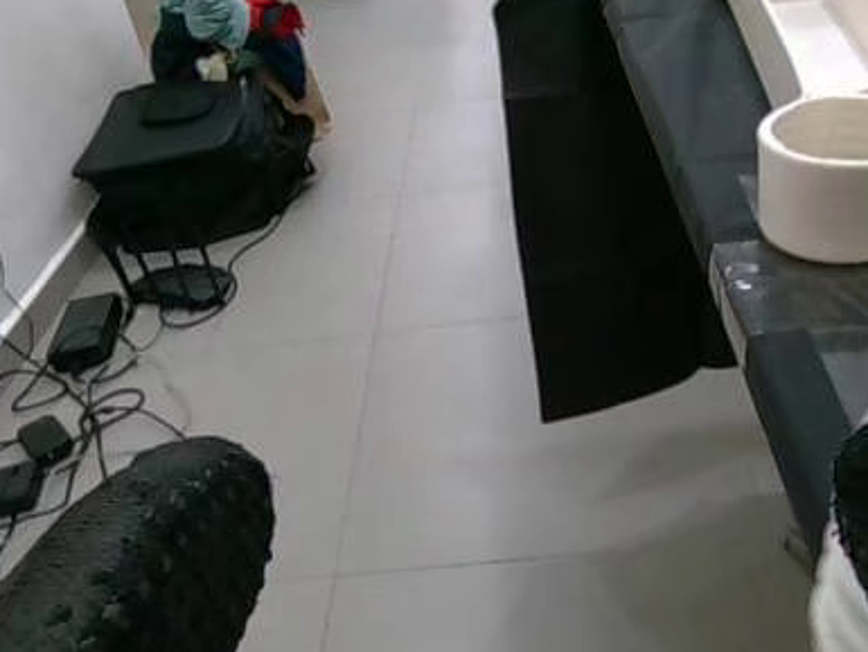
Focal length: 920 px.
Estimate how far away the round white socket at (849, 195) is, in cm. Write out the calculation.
True size ≈ 6.7 cm
Opposite edges: (849, 95), (849, 262)
Size in the image = 262 − 95 = 167 px
Depth = focal length × true size ÷ size in the image = 920 × 6.7 ÷ 167 = 36.9 cm
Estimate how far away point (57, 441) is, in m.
1.375
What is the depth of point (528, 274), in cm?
92.2
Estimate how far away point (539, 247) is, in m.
0.895
